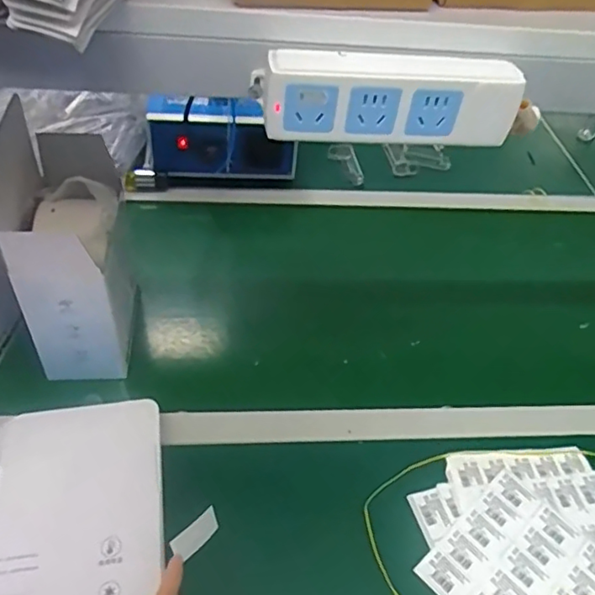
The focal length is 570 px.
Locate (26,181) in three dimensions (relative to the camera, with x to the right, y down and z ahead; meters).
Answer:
(-0.284, -0.122, 0.599)

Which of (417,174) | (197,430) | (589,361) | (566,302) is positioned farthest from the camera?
(417,174)

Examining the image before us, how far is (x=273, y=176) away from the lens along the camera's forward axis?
3.311 feet

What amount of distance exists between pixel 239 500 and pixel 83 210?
35.3 cm

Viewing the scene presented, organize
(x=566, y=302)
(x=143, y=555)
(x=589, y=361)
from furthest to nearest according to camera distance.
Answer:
(x=566, y=302)
(x=589, y=361)
(x=143, y=555)

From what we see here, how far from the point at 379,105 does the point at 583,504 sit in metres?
0.53

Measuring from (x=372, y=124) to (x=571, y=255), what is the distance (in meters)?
0.71

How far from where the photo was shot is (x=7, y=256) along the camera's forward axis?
1.799 feet

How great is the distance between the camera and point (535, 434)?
712 mm

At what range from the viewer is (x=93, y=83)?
37.9 cm

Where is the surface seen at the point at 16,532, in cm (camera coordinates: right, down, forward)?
(-26.3, 22.0, 53.5)

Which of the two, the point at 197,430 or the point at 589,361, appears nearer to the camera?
the point at 197,430

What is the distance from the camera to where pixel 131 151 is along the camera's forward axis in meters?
1.01

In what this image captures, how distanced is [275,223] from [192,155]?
18.8 centimetres

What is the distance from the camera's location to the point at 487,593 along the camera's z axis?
1.873 feet

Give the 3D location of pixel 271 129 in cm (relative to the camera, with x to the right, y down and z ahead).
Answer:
(-1.7, -11.4, 39.0)

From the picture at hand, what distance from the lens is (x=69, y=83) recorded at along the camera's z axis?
0.38 meters

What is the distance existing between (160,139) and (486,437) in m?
0.70

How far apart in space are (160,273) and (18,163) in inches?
12.97

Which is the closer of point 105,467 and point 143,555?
point 143,555

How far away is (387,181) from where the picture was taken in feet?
3.53

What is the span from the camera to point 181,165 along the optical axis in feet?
3.34

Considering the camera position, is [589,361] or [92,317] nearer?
[92,317]
